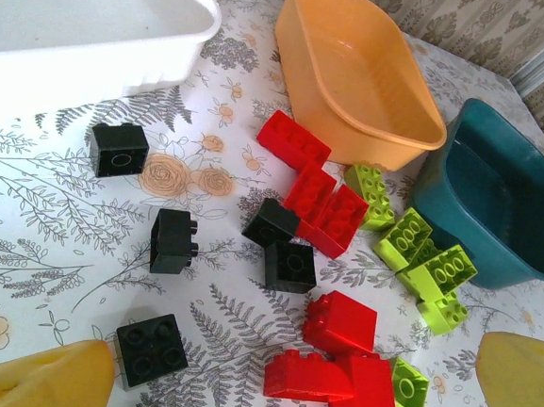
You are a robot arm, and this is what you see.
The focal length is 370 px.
### If the robot picked up the white tub @ 58,51, which horizontal direction would it need to carry it to reach the orange tub @ 357,90?
Options: left | right
right

### If the robot picked up the orange tub @ 357,90 and set it down at the white tub @ 58,51, would the object move farther from the camera or closer to the camera?
Options: closer | farther
closer

### What's the vertical direction in the image for the gripper to approach the white tub @ 58,51?
Options: down | up
up

